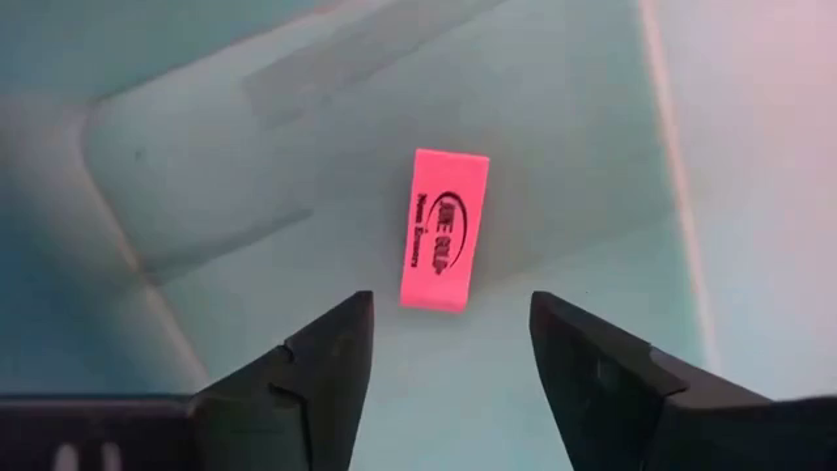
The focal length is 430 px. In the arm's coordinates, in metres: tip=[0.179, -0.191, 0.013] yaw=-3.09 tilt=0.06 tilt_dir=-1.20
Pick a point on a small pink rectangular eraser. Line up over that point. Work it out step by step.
Small pink rectangular eraser: pixel (445, 229)
Where the gripper would land: (456, 287)
Error right in the image ≈ -0.003 m
Error up in the image ≈ 0.018 m
Image right, in the arm's axes = (cos(yaw), sin(yaw)) = (cos(-3.09), sin(-3.09)) = (-0.999, -0.052)
Image up, in the arm's axes = (-sin(yaw), cos(yaw)) = (0.052, -0.999)
Move = error right * image right + error up * image up = -0.003 * (-0.999, -0.052) + 0.018 * (0.052, -0.999) = (0.004, -0.018) m
Goal = tip + move = (0.179, -0.191) + (0.004, -0.018) = (0.183, -0.209) m
Distance to move = sqrt(0.004^2 + (-0.018)^2) = 0.018 m
Lined up already (within 0.02 m)? 0.018 < 0.02, so yes
